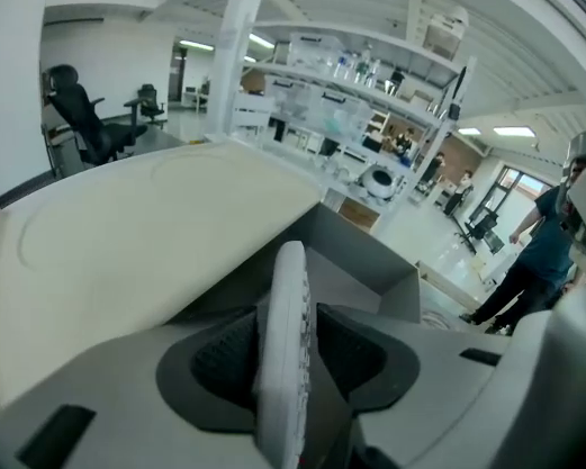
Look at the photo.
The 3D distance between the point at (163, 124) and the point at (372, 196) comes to 18 feet.
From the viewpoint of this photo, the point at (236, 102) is 3 feet away.
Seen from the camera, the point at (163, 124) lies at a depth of 11 feet.
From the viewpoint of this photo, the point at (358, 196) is 5 feet away.
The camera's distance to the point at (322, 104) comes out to 4 feet.
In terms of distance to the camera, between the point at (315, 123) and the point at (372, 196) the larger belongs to the point at (372, 196).
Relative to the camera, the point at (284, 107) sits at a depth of 4 feet.
